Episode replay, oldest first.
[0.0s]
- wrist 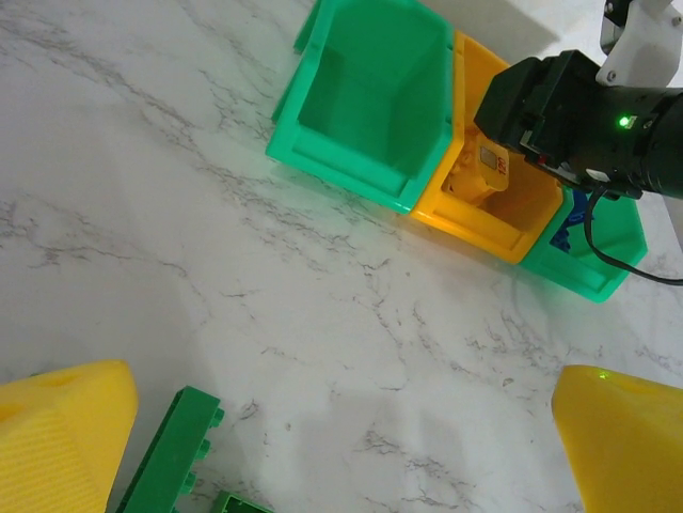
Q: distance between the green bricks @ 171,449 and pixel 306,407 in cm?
9.1 cm.
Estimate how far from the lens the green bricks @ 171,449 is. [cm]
19.5 cm.
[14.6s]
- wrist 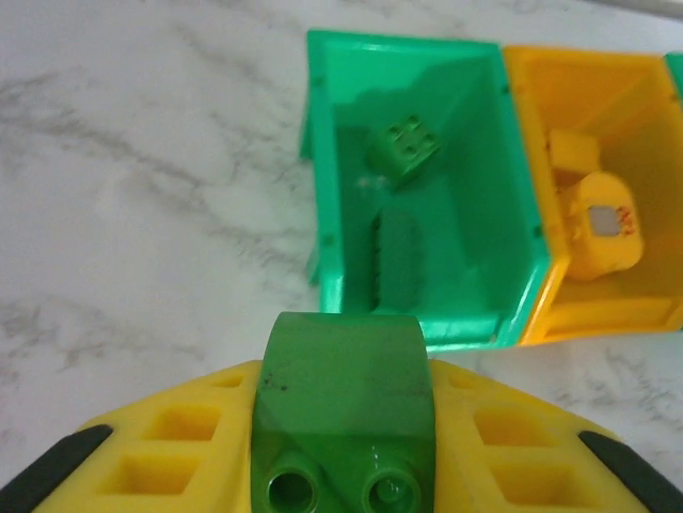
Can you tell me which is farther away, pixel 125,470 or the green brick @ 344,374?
The green brick @ 344,374.
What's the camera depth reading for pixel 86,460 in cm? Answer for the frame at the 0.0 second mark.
8.0 cm.
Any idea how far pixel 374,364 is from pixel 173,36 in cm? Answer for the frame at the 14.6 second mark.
31.6 cm.
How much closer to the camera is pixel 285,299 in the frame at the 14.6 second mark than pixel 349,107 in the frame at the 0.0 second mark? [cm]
11.8 cm.
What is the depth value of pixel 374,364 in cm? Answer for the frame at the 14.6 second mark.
8.3 cm.
